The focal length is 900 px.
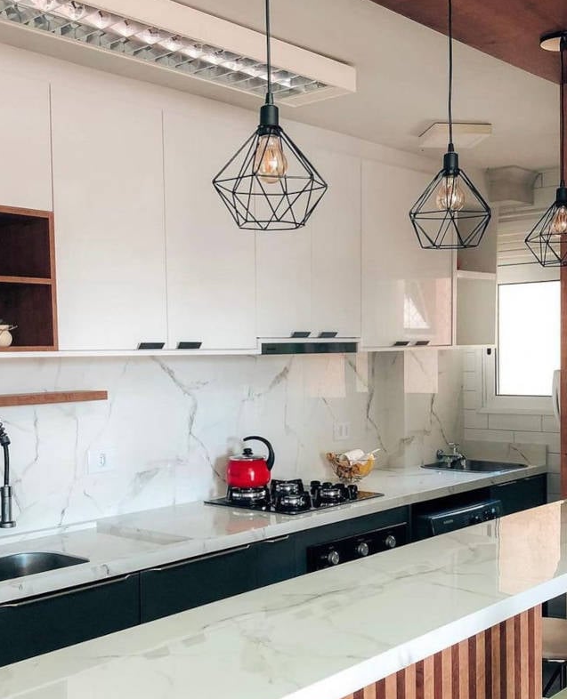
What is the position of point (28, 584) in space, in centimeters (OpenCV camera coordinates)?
(-75, 69, 263)

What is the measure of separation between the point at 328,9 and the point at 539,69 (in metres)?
0.79

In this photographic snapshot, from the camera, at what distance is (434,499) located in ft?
14.5

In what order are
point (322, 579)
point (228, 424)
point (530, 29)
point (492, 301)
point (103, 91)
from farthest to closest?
1. point (492, 301)
2. point (228, 424)
3. point (103, 91)
4. point (530, 29)
5. point (322, 579)

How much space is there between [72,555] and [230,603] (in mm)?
1316

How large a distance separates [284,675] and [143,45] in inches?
79.6

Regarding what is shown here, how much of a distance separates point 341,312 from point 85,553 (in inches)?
71.4

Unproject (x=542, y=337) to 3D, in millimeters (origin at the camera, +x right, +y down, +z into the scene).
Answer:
(1565, -73, 5466)

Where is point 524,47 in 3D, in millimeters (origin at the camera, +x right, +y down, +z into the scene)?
(743, -931, 2784)

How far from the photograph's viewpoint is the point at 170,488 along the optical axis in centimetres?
388

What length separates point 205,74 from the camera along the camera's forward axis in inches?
119

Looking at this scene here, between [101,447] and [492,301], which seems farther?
[492,301]

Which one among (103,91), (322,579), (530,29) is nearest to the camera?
(322,579)

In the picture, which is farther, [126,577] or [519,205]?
[519,205]

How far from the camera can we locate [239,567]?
3.32m

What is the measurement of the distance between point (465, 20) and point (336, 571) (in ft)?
5.08

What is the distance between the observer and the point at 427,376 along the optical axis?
535 cm

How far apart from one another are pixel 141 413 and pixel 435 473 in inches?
74.1

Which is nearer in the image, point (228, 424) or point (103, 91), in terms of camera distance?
point (103, 91)

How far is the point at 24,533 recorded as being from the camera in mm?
3277

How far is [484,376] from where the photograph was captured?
5630 mm

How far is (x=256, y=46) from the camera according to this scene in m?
2.80

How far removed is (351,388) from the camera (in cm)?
494
